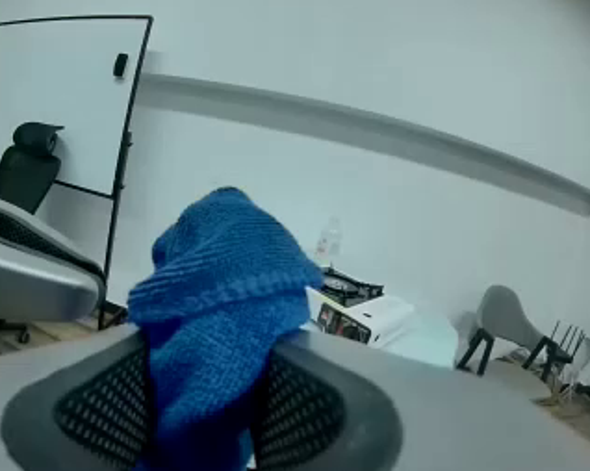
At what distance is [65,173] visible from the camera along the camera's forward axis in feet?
3.322

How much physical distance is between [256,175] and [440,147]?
3.350ft

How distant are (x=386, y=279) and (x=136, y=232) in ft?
4.294

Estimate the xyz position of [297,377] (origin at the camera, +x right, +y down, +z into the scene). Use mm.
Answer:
(2, 40, 79)

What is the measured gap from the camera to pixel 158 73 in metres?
1.107

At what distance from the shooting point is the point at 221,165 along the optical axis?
1394mm

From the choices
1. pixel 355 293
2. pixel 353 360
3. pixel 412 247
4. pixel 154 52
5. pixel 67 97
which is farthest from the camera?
pixel 412 247

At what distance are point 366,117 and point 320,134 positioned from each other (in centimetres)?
25.8

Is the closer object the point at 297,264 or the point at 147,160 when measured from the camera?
the point at 297,264

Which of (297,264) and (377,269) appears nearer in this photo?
(297,264)

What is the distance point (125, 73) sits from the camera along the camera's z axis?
0.942 m

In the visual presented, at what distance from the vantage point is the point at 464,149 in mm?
1521

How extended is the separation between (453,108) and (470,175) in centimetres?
41.7

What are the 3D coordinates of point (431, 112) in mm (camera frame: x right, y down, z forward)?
(699, -567, 1308)

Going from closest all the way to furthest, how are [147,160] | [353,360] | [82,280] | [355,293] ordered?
[353,360]
[82,280]
[355,293]
[147,160]

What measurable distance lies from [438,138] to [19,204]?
2.053 metres

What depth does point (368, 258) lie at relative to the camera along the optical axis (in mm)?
1584

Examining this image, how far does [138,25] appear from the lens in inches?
35.27

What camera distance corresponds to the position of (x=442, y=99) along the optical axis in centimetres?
130.2

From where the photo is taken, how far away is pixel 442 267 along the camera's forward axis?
64.88 inches

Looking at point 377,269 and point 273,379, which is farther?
point 377,269

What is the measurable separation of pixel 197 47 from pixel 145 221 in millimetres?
988

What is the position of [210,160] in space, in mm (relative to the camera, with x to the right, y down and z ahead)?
(-431, -388, 1381)
